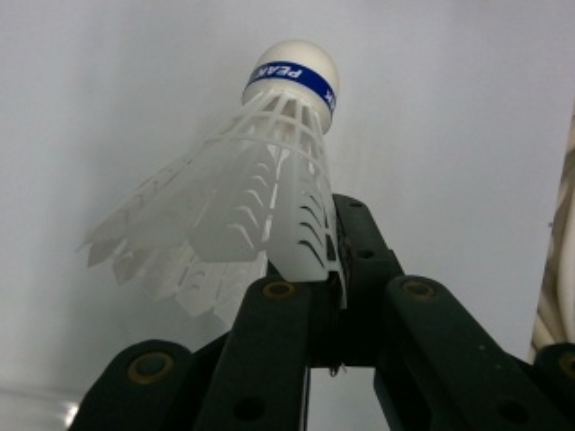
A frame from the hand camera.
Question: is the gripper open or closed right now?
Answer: it looks mostly closed, with its tips pinched together at the shuttlecock's skirt.

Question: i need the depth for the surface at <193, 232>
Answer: 87mm

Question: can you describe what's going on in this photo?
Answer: a dark gripper reaches up from the bottom of the frame and seems to have hold of the skirt edge of a white shuttlecock. the background is a plain pale grey surface, with something beige along the right edge.

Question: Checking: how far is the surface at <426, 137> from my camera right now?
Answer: 213mm

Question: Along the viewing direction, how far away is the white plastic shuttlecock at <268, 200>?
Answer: 84mm

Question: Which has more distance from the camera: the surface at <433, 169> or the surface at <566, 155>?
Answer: The surface at <566, 155>

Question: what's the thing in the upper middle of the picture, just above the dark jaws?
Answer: it's a white plastic shuttlecock with a blue band around its base.

